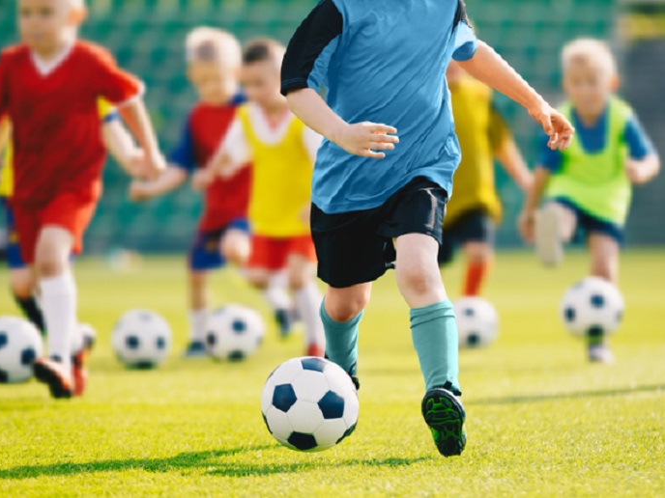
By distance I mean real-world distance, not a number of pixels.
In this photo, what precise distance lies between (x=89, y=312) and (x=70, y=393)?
11.7m

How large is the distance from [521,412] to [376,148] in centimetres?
263

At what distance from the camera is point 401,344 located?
16.5 meters

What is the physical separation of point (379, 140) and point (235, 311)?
292 inches

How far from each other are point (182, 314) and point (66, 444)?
1431cm

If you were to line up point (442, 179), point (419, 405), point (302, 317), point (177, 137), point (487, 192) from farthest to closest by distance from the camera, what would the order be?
point (177, 137)
point (487, 192)
point (302, 317)
point (419, 405)
point (442, 179)

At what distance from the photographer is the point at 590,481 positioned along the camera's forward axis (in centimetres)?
604

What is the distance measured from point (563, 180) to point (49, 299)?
4.76m

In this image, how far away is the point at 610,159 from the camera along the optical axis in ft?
45.6

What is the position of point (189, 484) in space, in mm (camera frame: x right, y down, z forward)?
(-382, 630, 6151)

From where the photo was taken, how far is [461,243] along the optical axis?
1598 centimetres

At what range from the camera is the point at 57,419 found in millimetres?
8784

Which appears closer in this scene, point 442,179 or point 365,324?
point 442,179

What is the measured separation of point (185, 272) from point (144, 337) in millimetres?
23758

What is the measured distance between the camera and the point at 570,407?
921 cm

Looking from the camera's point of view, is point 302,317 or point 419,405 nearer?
point 419,405

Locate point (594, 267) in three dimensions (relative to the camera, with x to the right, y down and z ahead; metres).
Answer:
(1.60, 0.12, 13.98)

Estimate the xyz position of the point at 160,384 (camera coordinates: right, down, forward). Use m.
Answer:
(-0.87, 0.69, 11.60)

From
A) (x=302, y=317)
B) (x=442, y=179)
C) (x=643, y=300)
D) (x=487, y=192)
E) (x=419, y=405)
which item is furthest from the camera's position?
(x=643, y=300)

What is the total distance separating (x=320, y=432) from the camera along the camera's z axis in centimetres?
679

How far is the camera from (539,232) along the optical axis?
1370cm

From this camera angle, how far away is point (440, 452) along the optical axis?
22.3 feet

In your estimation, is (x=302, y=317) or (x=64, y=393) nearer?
(x=64, y=393)
